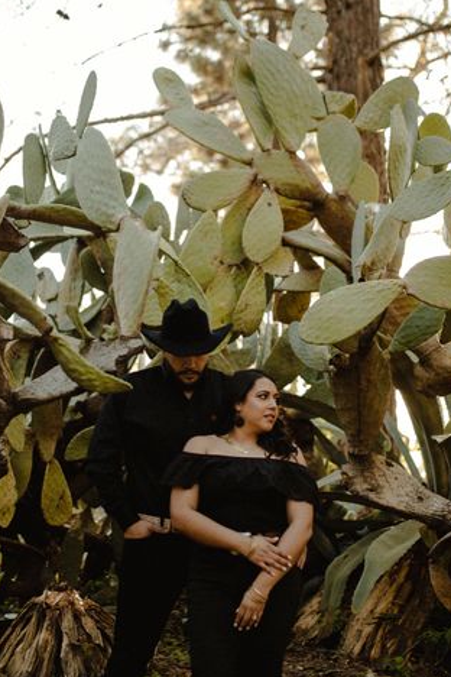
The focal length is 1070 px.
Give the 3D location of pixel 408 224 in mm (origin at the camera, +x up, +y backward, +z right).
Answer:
(432, -4127, 697)

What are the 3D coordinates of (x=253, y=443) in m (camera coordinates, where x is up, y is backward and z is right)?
(-0.30, -3.11, 0.08)

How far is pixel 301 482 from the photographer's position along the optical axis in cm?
304

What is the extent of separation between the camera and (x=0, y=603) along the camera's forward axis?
16.1 ft

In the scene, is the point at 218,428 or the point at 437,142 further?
the point at 437,142

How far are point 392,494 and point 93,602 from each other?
4.85 feet

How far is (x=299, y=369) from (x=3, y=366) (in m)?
1.76

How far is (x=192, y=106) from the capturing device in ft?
13.8

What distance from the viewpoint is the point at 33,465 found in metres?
4.76

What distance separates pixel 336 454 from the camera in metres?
5.20

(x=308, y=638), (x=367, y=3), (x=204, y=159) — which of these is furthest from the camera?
(x=204, y=159)

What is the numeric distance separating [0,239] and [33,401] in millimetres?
581

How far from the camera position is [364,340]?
3544mm

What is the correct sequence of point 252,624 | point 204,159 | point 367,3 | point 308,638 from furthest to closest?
point 204,159, point 367,3, point 308,638, point 252,624

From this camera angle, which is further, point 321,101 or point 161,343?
point 321,101

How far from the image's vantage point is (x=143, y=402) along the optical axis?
3.27 m

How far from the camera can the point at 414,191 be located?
3.40 metres

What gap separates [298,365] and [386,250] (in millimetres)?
878

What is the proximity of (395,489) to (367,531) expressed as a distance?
3.98 feet

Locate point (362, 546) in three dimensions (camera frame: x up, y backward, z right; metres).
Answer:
(-0.87, -4.48, 0.57)

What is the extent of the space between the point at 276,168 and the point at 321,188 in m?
0.21

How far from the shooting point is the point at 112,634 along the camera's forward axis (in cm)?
435

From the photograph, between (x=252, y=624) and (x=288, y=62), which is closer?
(x=252, y=624)
